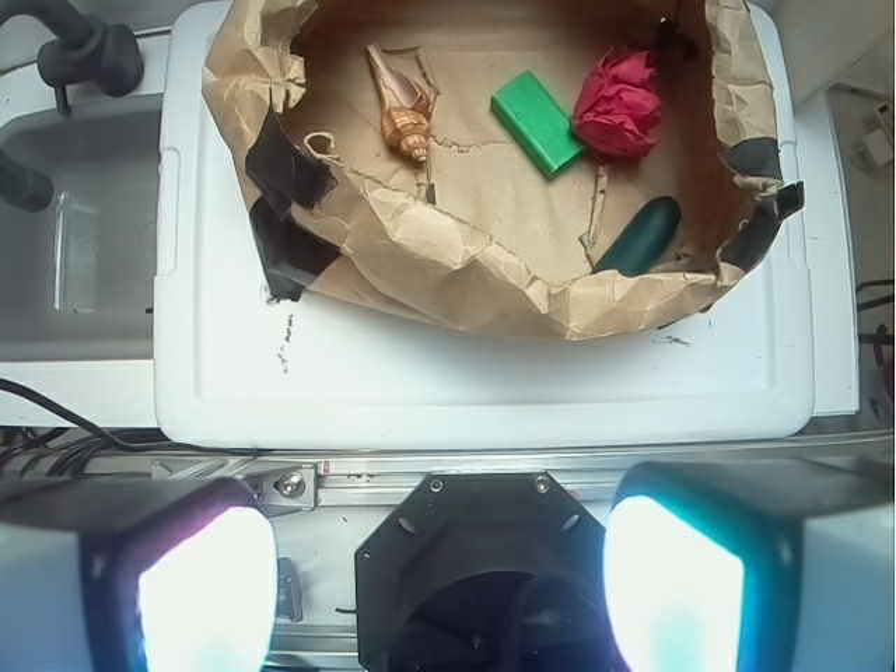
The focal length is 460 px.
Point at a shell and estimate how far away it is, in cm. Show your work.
Position in the image: (403, 112)
Endpoints: (379, 107), (428, 97)
Size in the image = √((428 − 379)² + (107 − 97)²) = 50 px
Real size ≈ 3.0 cm
Distance = focal length × real size ÷ size in the image = 460 × 3.0 ÷ 50 = 27.6 cm
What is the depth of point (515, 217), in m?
0.285
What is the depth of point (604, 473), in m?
0.281
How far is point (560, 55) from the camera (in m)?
0.288
